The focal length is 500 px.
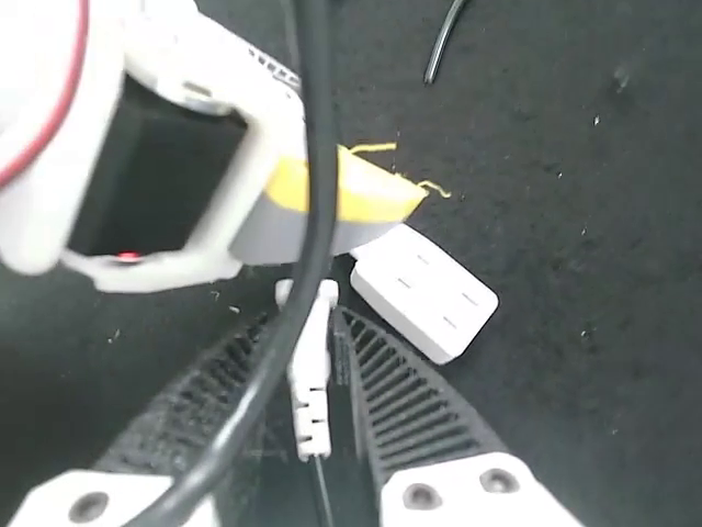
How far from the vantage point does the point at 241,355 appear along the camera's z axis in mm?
106

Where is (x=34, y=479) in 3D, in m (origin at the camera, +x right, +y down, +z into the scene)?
(-0.099, 0.071, 0.158)

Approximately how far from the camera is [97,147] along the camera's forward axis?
0.276ft

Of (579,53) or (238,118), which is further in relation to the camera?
(579,53)

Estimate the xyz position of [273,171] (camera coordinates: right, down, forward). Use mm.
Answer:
(-15, -18, 107)

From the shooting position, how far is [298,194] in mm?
111

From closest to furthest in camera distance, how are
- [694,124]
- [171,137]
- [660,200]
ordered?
1. [171,137]
2. [660,200]
3. [694,124]

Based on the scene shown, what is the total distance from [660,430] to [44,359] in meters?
0.222

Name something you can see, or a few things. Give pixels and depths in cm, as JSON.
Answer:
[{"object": "white two-prong plug", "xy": [312, 380], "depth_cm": 11.9}, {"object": "socket", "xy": [423, 290], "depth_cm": 17.5}]

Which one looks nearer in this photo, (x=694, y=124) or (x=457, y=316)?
(x=457, y=316)

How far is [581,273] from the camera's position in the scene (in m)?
0.205

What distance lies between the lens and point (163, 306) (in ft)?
0.602

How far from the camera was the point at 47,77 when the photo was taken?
7.5cm

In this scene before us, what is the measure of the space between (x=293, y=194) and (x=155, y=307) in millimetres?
98

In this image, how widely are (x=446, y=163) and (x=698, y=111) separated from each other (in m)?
0.137

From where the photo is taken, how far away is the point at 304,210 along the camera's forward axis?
11.4 centimetres

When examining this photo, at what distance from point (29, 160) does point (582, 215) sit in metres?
0.206

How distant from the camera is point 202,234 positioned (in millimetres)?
110
